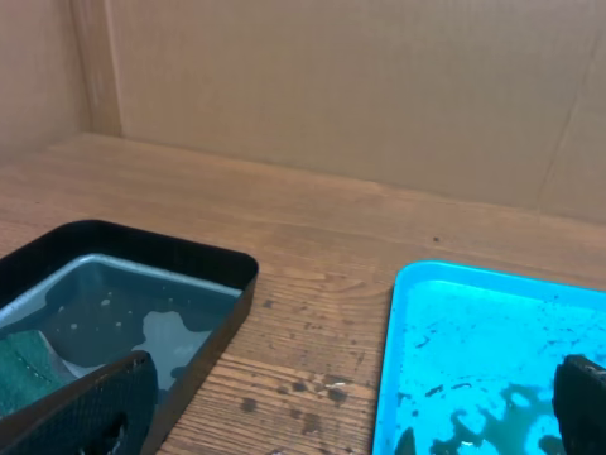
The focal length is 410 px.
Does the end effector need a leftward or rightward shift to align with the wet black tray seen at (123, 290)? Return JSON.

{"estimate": "left"}

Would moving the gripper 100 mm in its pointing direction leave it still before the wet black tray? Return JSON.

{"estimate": true}

